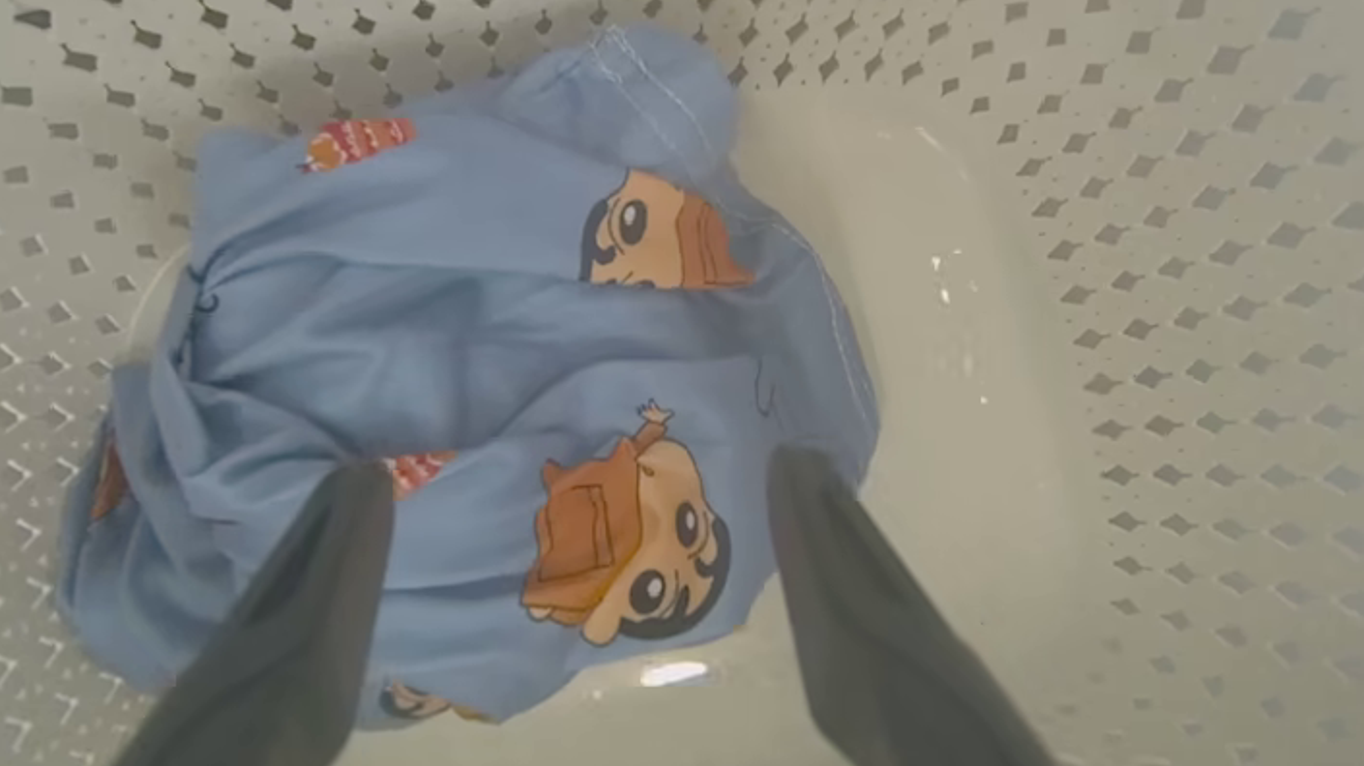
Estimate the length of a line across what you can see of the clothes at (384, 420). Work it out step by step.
True size ≈ 17.6 cm
Endpoints: (64, 509), (840, 295)
Size in the image = √((840 - 64)² + (509 - 295)²) = 805 px
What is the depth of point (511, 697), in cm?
18.7
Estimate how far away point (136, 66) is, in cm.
17.4
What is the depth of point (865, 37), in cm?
22.3
